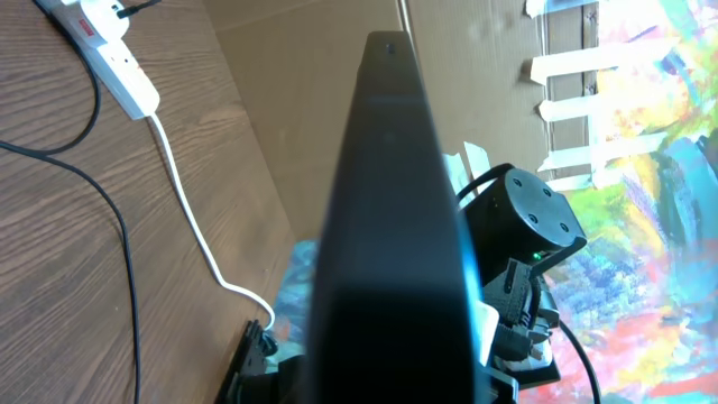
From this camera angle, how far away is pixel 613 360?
1.257 meters

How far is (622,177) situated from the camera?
100.1 cm

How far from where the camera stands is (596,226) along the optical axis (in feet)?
3.491

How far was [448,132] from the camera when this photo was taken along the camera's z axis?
94.9 cm

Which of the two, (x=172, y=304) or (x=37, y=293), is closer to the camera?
(x=37, y=293)

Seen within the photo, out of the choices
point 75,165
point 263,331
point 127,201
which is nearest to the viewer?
point 75,165

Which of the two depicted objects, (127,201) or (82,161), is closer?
(82,161)

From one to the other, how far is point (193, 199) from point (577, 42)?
917mm

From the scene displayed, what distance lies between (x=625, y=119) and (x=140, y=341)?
3.747 feet

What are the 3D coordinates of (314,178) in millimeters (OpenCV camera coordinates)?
(-125, -64, 996)

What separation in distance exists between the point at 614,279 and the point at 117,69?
1368 millimetres

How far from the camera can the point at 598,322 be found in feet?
3.965

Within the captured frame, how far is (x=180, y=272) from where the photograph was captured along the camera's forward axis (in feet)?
1.759

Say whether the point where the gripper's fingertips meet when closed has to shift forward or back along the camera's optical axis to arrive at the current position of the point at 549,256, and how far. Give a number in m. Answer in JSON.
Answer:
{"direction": "forward", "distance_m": 0.122}

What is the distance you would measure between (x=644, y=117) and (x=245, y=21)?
3.365ft

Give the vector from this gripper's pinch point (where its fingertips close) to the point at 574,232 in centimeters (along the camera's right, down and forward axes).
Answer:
(13.4, -1.5, 13.0)

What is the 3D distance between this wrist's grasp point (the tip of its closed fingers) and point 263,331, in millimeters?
679

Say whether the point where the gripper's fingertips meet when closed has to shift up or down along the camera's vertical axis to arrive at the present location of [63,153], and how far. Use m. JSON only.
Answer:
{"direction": "up", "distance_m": 0.088}

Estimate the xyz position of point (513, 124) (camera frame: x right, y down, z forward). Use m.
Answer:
(0.395, -0.203, 0.940)

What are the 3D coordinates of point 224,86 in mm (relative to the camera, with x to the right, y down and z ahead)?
(-309, -263, 828)

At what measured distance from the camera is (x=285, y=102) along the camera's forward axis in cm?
90.9

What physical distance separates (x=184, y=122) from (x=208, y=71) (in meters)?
0.188

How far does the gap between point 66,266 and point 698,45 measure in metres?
1.295

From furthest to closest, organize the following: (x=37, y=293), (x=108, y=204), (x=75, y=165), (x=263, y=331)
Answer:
(x=263, y=331)
(x=108, y=204)
(x=75, y=165)
(x=37, y=293)

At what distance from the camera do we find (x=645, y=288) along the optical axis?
114.6 cm

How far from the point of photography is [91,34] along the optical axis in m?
0.419

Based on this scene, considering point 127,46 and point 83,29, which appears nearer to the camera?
point 83,29
